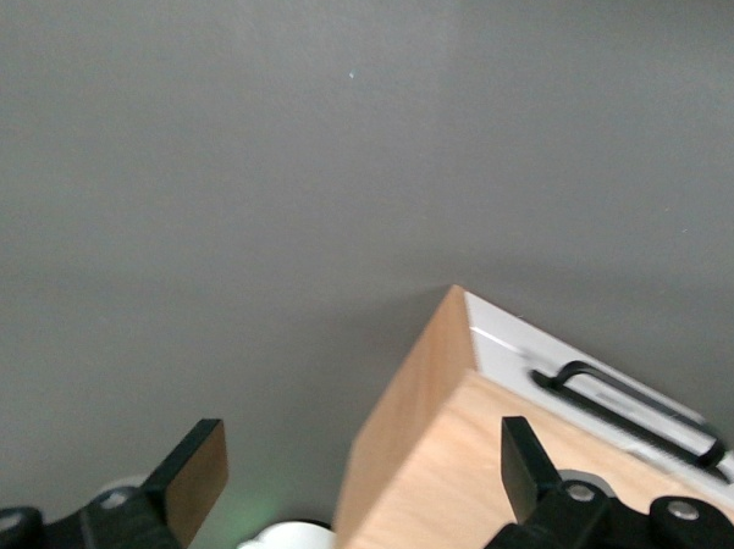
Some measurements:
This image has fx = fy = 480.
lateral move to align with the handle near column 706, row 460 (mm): right 286
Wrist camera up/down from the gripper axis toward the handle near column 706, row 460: down
